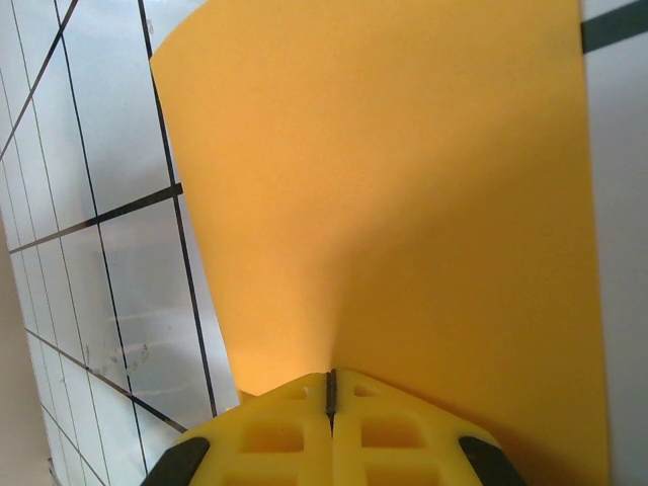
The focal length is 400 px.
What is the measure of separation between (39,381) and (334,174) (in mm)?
583

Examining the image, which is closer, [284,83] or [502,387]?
[502,387]

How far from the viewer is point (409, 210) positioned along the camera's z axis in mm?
74

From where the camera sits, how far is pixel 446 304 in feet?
0.236

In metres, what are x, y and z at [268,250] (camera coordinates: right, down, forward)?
(-0.014, 0.001, 0.105)

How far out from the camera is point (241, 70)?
10.0 cm

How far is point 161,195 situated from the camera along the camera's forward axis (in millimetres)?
151

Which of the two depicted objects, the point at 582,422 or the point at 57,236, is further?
the point at 57,236

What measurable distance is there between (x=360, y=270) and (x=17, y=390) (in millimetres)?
641

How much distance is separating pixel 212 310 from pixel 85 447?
311mm

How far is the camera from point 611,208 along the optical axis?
0.052 m

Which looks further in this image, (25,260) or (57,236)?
(25,260)

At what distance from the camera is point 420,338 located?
0.077 metres

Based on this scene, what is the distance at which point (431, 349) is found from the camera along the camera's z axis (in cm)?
7.6

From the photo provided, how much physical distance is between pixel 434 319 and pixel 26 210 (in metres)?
0.418

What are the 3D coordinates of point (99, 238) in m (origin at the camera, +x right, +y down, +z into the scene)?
(-0.122, -0.005, 0.216)

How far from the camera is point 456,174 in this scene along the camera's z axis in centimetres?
6.6

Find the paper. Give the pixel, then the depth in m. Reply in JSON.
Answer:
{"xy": [405, 201], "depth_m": 0.074}
